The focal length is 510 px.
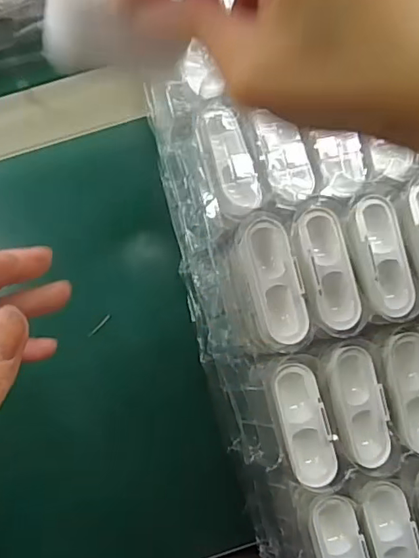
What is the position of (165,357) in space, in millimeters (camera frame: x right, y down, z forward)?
(-32, 58, 351)

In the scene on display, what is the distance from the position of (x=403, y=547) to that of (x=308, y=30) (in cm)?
25.0

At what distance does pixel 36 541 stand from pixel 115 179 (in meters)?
0.250

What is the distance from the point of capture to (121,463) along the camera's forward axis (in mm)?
330

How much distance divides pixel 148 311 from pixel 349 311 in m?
0.137

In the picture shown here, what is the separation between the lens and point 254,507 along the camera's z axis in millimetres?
294

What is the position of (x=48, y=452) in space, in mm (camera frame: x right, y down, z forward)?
(-109, 117, 318)

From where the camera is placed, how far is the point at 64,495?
315mm

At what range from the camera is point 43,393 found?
321 millimetres

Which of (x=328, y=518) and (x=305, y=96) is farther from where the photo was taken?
(x=328, y=518)

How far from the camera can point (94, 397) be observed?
1.090ft

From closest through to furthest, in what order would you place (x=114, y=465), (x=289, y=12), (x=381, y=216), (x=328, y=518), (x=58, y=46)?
(x=289, y=12)
(x=58, y=46)
(x=328, y=518)
(x=381, y=216)
(x=114, y=465)

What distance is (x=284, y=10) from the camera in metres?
0.174

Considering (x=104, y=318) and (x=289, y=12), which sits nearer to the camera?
(x=289, y=12)

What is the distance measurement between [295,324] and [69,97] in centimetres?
21.8

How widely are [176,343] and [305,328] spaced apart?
114 millimetres

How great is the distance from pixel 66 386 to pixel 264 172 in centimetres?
18.3

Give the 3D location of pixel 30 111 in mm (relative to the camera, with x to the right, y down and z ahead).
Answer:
(-122, -109, 356)

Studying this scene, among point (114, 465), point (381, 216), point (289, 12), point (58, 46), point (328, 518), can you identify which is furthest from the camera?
point (114, 465)

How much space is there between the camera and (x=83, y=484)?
31.9cm

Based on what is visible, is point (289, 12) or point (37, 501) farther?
point (37, 501)

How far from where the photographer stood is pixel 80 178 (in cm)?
35.9

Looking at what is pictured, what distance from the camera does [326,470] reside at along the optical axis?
0.856 feet
